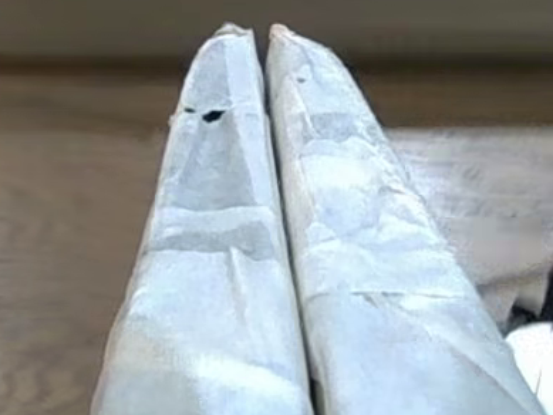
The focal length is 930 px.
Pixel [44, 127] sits 36.0 in from the camera.
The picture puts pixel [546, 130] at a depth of 38.0 in.
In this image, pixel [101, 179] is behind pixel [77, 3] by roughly 8.0 in.
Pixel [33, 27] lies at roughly 30.5 in from the camera.
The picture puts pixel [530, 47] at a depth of 34.8 in.
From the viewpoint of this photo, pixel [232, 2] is 28.0 in away.
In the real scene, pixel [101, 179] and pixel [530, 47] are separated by 17.0 in, point to point.
